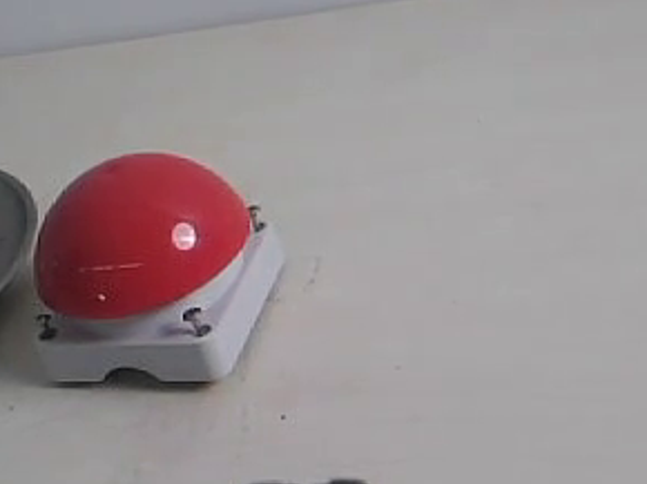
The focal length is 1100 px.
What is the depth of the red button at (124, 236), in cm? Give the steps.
Actual size ≈ 9.0 cm
Endpoints: (37, 258), (247, 206)
Apparent size = √((247 − 37)² + (258 − 206)²) = 216 px
Distance = focal length × actual size / apparent size = 1100 × 9.0 / 216 = 45.8 cm
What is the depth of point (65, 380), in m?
0.46
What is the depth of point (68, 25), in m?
0.77
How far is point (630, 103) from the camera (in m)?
0.54
